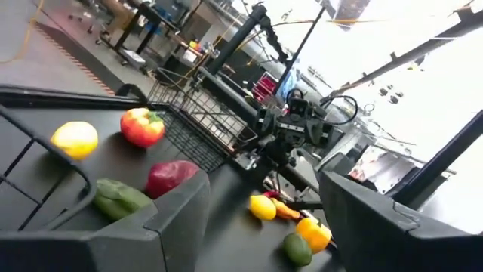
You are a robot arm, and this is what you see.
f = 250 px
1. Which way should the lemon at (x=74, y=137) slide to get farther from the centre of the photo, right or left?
left
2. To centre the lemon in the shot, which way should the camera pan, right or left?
left
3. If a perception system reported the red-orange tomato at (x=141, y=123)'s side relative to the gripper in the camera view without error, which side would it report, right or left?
left
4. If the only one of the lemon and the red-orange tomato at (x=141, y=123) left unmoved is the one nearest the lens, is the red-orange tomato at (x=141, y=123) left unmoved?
no
